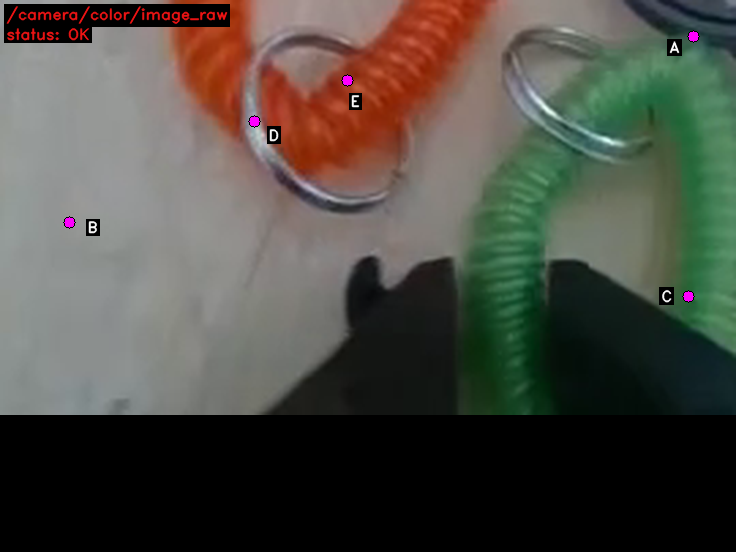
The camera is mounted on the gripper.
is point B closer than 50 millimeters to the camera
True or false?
False.
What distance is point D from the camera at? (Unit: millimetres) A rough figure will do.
86
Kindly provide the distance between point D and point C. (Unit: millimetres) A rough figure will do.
47
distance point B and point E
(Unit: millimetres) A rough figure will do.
34
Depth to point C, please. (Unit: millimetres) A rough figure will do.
88
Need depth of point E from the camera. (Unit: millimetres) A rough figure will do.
88
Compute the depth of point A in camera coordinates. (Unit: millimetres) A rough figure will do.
92
